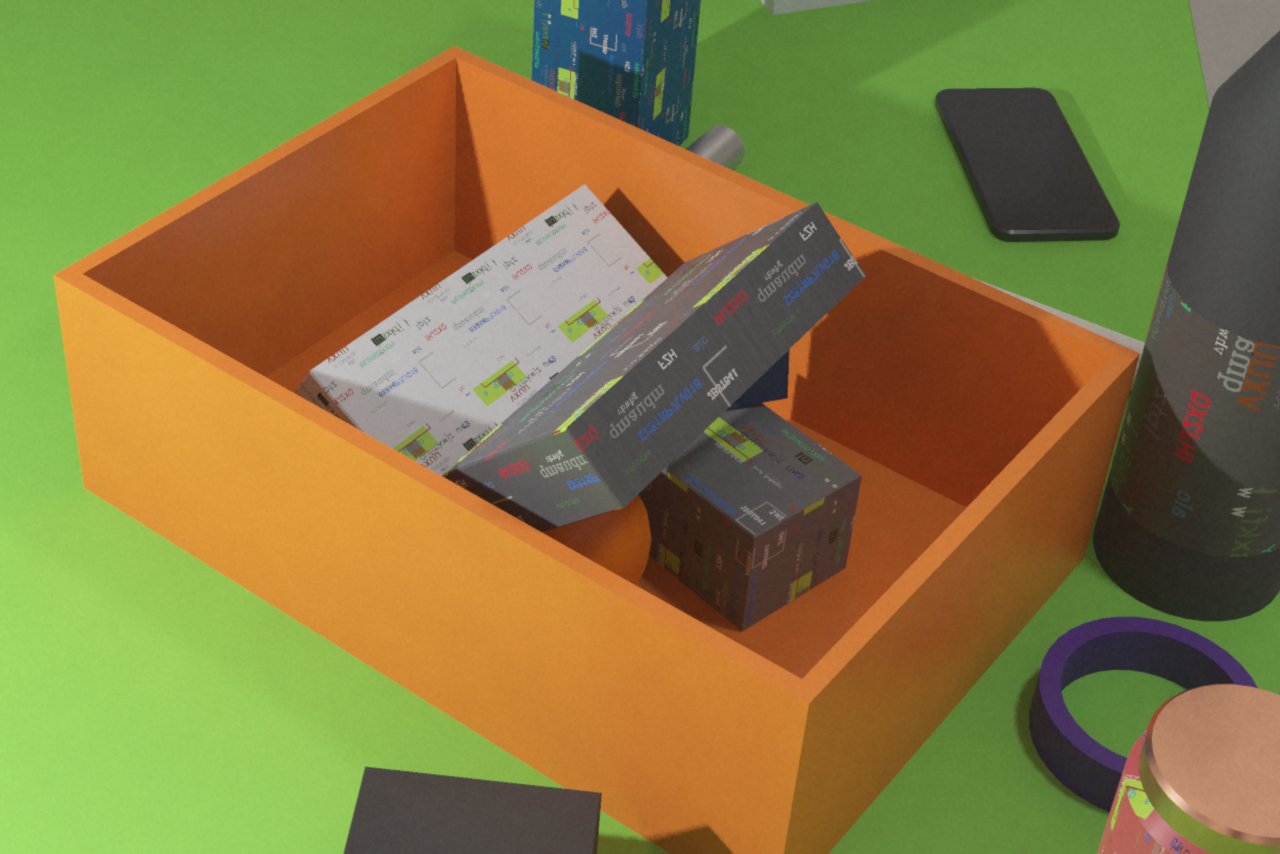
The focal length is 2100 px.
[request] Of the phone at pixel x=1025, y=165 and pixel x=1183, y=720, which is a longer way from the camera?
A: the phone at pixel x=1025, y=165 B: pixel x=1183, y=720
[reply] A: the phone at pixel x=1025, y=165
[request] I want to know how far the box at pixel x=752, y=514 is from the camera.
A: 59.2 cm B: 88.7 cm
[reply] B: 88.7 cm
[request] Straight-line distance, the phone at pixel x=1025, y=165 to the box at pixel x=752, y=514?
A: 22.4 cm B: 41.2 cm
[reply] B: 41.2 cm
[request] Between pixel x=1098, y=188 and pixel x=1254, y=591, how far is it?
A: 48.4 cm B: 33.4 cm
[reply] B: 33.4 cm
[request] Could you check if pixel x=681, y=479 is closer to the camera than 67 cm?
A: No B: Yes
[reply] A: No
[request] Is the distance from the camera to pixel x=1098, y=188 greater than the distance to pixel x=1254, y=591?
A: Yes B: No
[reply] A: Yes
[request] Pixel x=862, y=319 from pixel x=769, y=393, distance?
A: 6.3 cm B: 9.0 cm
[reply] A: 6.3 cm
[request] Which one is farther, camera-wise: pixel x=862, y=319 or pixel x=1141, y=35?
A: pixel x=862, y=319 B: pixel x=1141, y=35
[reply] B: pixel x=1141, y=35
